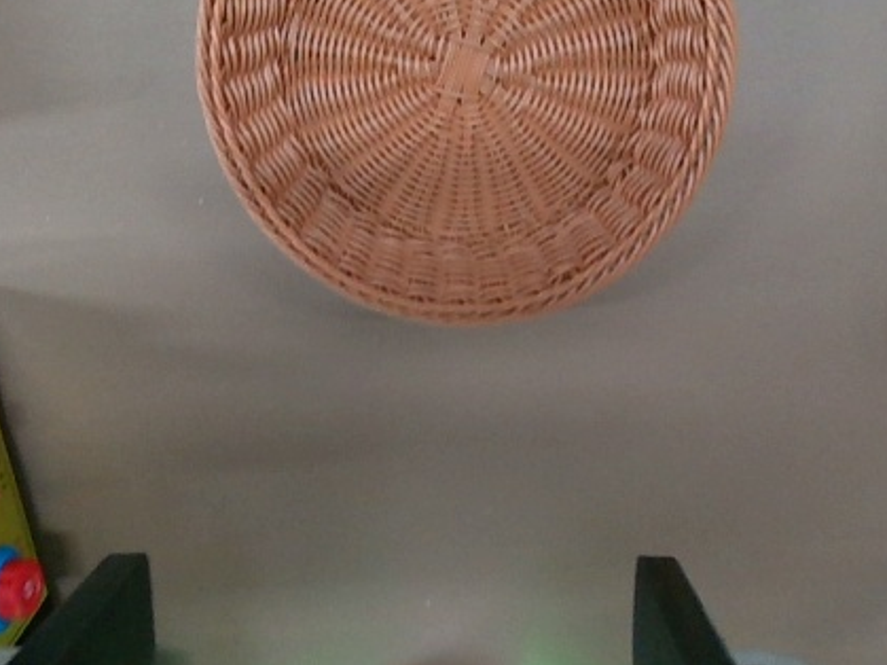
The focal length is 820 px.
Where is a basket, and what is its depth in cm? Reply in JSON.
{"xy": [466, 24], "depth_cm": 47.7}
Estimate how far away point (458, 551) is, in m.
0.64
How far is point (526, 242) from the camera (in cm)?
51.8
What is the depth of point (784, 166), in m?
0.52
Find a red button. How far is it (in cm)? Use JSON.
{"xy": [20, 589], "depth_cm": 59.2}
